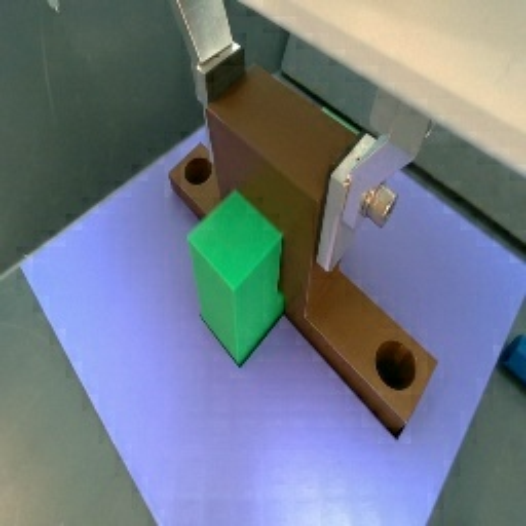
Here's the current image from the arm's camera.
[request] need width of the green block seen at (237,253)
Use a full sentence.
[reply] The green block seen at (237,253) is roughly 3.9 centimeters across.
